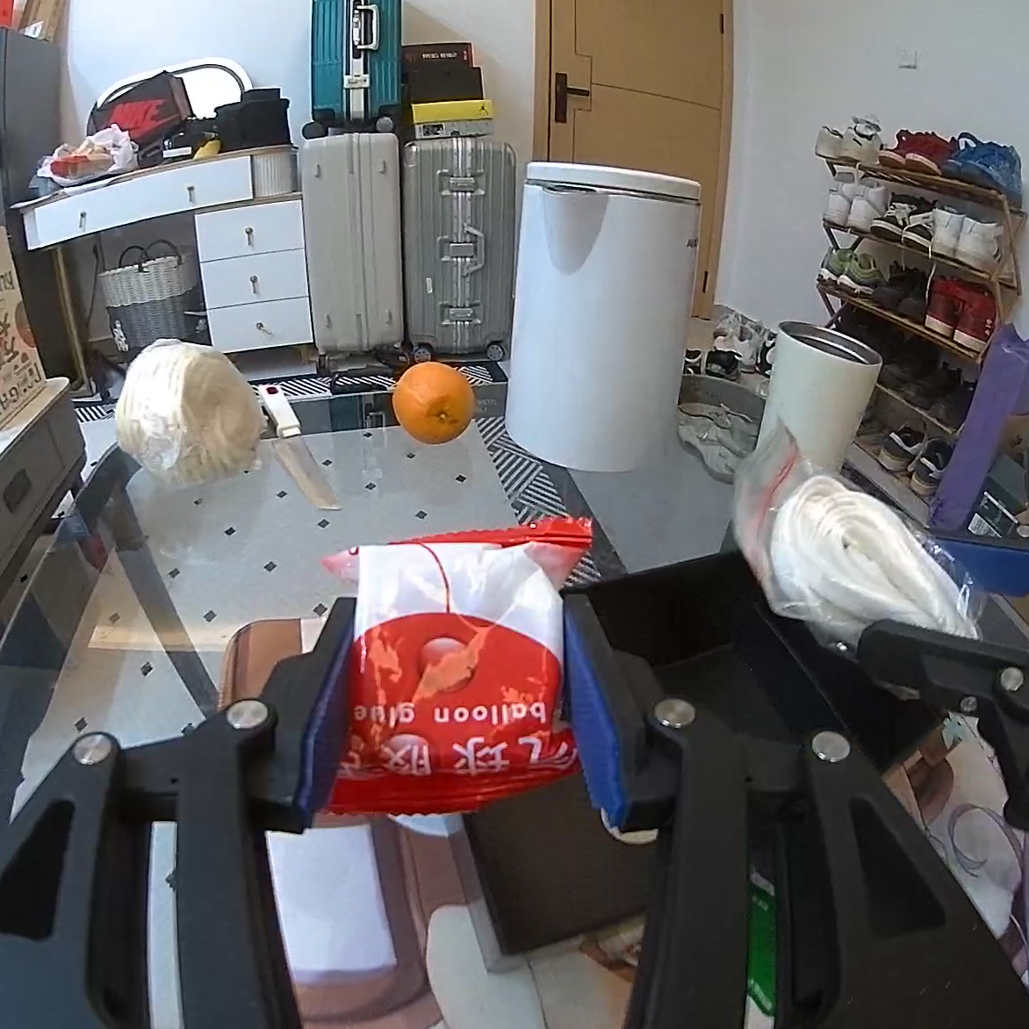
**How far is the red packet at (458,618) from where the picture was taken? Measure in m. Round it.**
0.11 m

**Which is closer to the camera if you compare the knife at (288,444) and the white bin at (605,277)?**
the white bin

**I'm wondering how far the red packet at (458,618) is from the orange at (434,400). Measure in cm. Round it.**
30 cm

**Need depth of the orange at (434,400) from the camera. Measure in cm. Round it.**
40 cm

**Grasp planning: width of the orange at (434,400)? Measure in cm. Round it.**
6 cm

